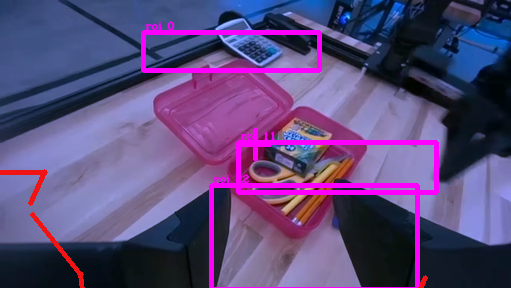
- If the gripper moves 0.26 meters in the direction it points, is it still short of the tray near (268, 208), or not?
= Nope.
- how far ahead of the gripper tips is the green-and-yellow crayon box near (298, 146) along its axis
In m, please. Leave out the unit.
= 0.27
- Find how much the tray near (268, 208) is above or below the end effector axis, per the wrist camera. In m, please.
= 0.13 down
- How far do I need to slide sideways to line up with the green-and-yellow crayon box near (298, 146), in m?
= 0.05 to the right
